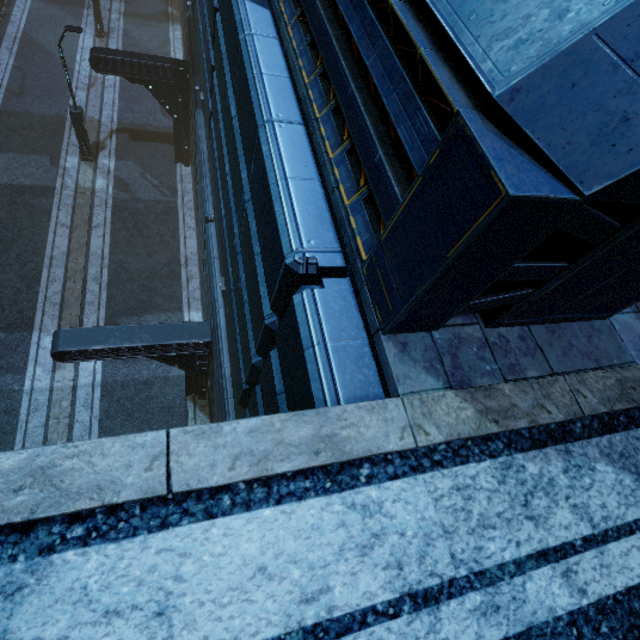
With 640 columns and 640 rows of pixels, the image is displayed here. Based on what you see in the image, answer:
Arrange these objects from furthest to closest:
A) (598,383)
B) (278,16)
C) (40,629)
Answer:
(278,16) → (598,383) → (40,629)

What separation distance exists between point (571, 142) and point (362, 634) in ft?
7.11

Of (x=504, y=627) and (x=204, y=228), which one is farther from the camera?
(x=204, y=228)

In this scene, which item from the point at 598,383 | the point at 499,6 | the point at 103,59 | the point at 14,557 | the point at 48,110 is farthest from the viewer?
the point at 48,110

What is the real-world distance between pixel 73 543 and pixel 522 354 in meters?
2.69

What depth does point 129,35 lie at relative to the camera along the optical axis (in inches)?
901

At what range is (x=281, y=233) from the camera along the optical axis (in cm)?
290

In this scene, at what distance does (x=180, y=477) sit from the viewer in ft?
5.58

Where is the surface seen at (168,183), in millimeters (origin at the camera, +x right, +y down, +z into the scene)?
(-7348, -6671, 18109)

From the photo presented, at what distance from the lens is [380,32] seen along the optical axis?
7.62 ft

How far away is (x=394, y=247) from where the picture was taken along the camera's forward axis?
2.19 meters

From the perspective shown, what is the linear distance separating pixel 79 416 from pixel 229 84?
11735mm

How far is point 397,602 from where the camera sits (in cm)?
174

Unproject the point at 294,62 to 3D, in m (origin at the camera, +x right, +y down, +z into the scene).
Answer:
(-0.26, -2.56, 3.69)

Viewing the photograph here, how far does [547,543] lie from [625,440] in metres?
1.04

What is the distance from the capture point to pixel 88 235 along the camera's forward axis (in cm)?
1561

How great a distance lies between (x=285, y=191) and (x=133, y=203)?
55.0ft

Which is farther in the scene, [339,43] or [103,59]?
[103,59]

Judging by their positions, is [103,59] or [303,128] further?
[103,59]

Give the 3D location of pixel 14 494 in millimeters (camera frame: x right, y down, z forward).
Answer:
(-1206, 687, 1505)

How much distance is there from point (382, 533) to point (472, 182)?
1.64m

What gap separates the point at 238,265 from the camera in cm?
501

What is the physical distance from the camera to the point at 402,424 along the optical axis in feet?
6.98
